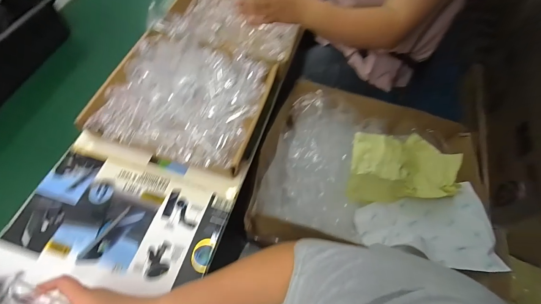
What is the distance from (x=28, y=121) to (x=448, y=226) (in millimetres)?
963

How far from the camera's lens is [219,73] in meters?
0.526

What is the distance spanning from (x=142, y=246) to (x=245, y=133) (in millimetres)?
254

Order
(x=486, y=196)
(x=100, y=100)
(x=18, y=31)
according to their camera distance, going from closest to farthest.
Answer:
(x=100, y=100)
(x=18, y=31)
(x=486, y=196)

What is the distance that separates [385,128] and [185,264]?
0.652m

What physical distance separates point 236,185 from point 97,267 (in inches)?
9.85

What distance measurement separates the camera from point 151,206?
1.484 ft

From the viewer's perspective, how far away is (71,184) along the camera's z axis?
1.523ft

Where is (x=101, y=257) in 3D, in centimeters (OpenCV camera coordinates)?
(-27.0, 16.9, 41.1)

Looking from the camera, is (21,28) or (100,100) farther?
(21,28)

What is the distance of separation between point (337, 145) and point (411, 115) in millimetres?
223

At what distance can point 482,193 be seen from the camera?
4.135 feet

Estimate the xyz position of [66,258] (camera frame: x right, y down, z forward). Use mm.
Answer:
(-317, 166, 402)

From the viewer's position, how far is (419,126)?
74.7cm

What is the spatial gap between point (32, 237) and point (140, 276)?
19.4 centimetres

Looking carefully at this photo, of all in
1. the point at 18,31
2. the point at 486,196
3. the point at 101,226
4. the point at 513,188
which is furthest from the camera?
the point at 486,196

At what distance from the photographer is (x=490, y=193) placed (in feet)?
3.968

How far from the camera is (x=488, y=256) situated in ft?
1.678

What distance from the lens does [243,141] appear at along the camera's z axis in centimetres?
47.4

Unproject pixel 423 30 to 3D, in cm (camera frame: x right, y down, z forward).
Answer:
(39.0, -31.1, 65.9)

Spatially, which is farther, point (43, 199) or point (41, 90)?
point (41, 90)

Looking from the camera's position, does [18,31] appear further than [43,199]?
Yes

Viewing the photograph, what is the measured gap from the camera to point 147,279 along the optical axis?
0.395 meters
